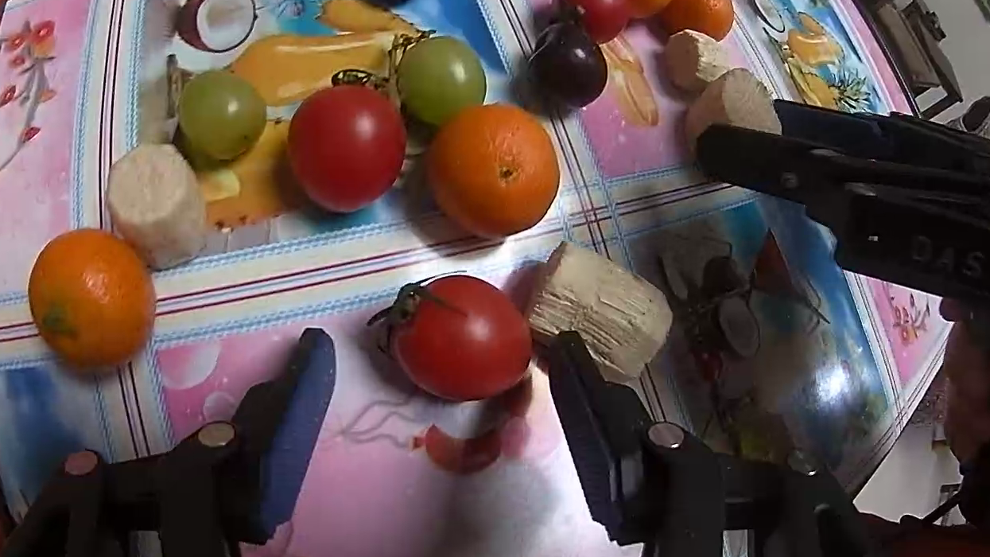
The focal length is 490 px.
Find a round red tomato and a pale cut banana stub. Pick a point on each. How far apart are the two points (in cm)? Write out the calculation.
Round red tomato: pixel (458, 336), depth ≈ 10.3 cm
Pale cut banana stub: pixel (153, 189), depth ≈ 9.9 cm
Gap in the image plane ≈ 7.7 cm
Depth gap = 10.3 − 9.9 = 0.4 cm
Total distance = √(gap in the image plane² + depth gap²) = √(7.7² + 0.4²) = 7.7 cm
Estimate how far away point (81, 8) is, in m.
0.136
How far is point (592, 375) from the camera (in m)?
0.091
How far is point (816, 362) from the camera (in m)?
0.151
